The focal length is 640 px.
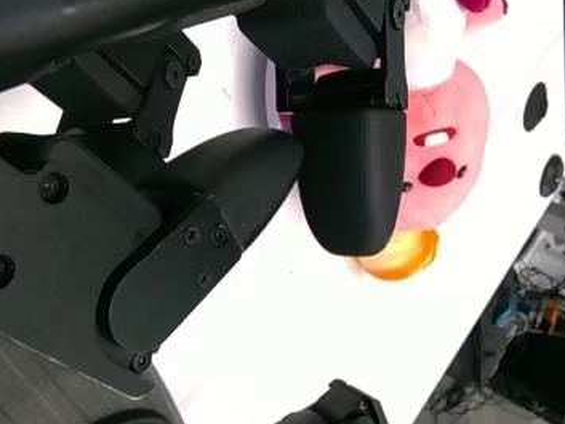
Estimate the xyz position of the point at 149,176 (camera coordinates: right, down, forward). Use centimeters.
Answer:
(-2.4, -0.7, 11.7)

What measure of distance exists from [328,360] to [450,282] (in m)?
0.21

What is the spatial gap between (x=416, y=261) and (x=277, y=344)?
0.413 feet

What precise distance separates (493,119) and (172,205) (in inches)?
23.00

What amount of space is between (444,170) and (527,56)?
348 millimetres

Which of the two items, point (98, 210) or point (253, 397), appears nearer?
point (98, 210)

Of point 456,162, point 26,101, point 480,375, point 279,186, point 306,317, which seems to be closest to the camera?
point 279,186

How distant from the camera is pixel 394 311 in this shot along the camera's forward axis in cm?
61.6

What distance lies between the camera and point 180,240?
10.3cm

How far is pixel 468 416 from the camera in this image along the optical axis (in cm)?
297.0

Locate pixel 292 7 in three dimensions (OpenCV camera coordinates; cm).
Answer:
(0.2, -4.1, 12.3)

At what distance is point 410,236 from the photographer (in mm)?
493

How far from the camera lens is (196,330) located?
414 millimetres

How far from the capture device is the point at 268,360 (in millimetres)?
487

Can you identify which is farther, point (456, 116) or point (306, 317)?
point (306, 317)

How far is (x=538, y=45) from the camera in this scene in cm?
65.9

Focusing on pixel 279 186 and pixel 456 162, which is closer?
pixel 279 186

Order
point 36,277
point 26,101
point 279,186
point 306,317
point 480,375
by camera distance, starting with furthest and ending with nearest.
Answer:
point 480,375
point 306,317
point 26,101
point 279,186
point 36,277

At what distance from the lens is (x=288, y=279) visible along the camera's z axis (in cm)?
47.0

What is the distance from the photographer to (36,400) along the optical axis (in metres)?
1.21

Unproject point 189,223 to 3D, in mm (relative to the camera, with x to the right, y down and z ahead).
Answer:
(-15, 2, 105)

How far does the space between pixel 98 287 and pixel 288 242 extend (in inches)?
14.17

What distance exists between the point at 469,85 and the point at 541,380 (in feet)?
8.90
